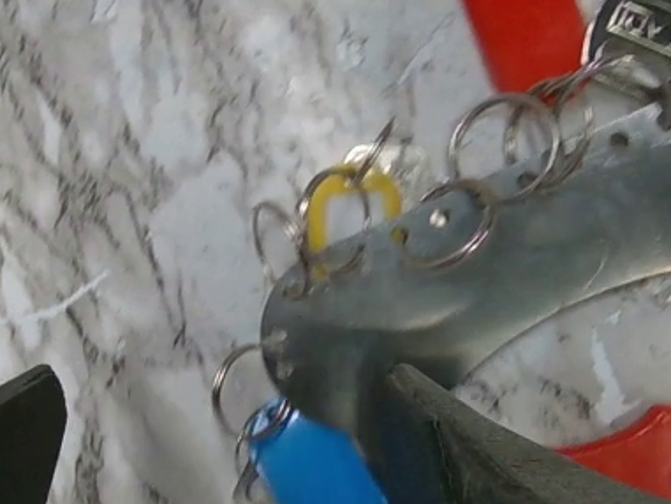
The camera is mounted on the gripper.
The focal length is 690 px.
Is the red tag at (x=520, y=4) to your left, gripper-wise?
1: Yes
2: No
2
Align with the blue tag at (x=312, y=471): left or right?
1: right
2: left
1
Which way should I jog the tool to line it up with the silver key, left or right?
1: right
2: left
1
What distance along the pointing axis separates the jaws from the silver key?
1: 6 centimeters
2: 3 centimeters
1
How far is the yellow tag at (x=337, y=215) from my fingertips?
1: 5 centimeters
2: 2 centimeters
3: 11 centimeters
1
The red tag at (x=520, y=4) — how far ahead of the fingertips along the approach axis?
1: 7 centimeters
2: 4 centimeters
1
